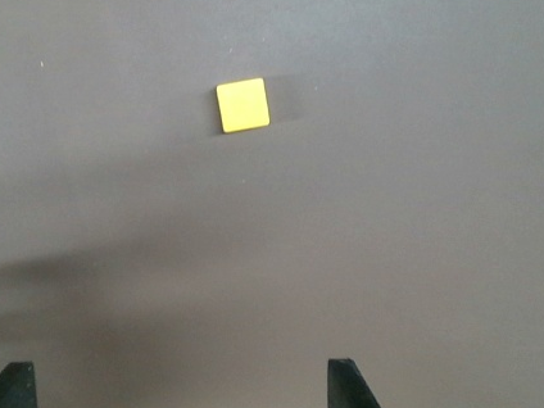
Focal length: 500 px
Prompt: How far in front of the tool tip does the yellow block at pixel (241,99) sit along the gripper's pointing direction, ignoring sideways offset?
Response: 379 mm

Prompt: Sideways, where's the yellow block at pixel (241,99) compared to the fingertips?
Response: 43 mm right

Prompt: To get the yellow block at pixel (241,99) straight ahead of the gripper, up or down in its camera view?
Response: Up

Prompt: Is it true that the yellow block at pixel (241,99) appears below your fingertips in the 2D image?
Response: No

